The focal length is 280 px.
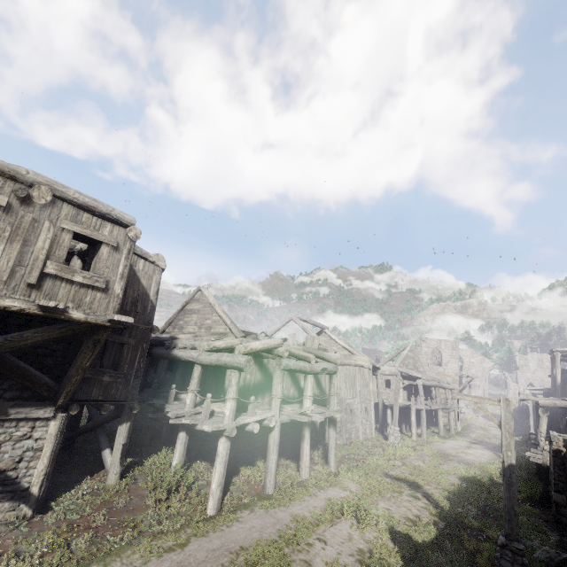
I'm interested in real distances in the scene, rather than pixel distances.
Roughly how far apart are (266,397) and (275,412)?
2924 millimetres

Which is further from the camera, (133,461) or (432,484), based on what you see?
(432,484)

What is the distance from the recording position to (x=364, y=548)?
7.93m

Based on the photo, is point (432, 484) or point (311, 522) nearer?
point (311, 522)

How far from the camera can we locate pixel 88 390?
9328mm

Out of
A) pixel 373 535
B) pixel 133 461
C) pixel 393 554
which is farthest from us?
pixel 133 461

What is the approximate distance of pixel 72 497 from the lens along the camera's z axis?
868cm

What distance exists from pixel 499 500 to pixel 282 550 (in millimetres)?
12153

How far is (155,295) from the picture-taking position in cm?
1132

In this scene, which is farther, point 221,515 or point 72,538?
point 221,515

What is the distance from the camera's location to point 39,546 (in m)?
6.72

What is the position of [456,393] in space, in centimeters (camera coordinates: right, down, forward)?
(554, 353, 907)

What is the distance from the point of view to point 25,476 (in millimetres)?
7852

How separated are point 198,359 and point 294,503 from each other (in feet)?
20.8

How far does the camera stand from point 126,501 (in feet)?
29.5

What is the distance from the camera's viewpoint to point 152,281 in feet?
37.1

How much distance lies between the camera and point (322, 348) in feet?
62.4

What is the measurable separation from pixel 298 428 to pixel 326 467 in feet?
7.93

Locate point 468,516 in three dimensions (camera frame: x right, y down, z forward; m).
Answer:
(7.28, 9.17, 11.18)

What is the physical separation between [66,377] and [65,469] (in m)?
5.00

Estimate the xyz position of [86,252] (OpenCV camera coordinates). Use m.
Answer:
(-7.41, -1.18, 10.66)

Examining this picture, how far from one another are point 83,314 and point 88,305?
312 millimetres

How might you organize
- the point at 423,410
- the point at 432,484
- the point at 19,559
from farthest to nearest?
the point at 423,410 > the point at 432,484 > the point at 19,559
